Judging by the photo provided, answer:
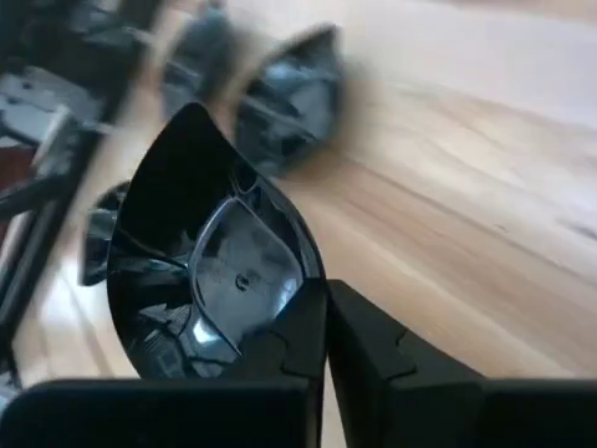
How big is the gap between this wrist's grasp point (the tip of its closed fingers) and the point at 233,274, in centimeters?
3.9

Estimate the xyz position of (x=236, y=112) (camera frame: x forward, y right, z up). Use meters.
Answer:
(0.272, -0.041, 0.074)

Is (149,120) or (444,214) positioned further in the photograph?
(149,120)

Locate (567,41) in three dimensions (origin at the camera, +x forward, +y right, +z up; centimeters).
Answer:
(17.9, 11.6, 7.9)

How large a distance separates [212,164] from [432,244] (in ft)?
0.376

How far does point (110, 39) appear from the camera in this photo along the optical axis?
1.378ft

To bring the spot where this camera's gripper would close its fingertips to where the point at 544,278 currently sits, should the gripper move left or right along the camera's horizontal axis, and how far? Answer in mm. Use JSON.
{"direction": "right", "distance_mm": 91}

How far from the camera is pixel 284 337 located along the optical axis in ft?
0.238

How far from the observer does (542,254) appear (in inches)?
6.63

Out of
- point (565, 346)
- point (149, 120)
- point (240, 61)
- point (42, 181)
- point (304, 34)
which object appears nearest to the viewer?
point (565, 346)

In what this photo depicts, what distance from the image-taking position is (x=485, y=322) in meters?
0.176

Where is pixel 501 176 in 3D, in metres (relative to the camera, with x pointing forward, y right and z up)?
(0.184, 0.091, 0.021)

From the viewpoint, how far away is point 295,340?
0.234 ft

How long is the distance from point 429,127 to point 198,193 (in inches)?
5.07

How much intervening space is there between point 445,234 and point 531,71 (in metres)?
0.082

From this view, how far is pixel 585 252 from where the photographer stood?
160mm

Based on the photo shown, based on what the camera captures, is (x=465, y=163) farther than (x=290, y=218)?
Yes

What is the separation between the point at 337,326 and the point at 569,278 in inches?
4.82

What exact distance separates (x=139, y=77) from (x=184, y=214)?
0.339 metres

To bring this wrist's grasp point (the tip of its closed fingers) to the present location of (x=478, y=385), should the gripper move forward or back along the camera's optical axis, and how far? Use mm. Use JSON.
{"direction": "back", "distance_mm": 72}

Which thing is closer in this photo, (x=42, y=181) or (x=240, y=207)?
(x=240, y=207)

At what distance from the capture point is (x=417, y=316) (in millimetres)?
194

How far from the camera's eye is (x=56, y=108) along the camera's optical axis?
43.6 centimetres

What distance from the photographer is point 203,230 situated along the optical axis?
14.0 cm

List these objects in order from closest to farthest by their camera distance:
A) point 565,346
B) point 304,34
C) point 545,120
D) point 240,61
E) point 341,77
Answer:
point 565,346 → point 545,120 → point 341,77 → point 304,34 → point 240,61

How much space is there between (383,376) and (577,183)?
0.149 metres

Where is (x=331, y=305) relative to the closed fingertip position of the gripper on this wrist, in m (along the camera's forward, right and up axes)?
(-0.018, -0.001, 0.001)
